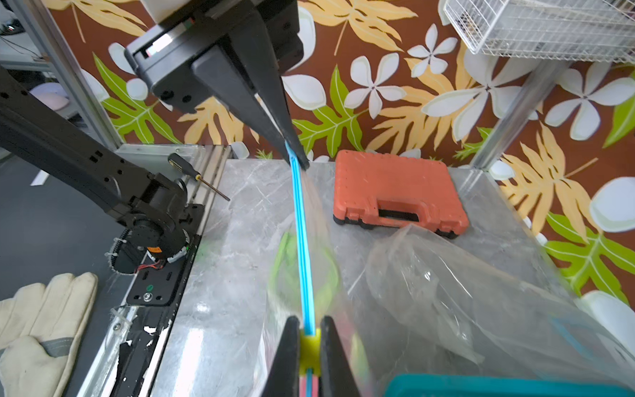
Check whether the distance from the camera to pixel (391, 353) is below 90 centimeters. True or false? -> true
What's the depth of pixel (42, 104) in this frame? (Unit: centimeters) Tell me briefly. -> The depth of pixel (42, 104) is 26.0 centimeters.
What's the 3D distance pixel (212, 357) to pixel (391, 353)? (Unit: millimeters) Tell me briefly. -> The real-world distance between pixel (212, 357) and pixel (391, 353) is approximately 272 millimeters.
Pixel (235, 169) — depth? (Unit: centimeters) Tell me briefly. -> In this image, the depth of pixel (235, 169) is roughly 60.4 centimeters.
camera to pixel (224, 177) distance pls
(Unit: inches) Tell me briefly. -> The camera sees pixel (224, 177) at a depth of 23.0 inches.
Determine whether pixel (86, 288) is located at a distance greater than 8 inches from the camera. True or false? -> true
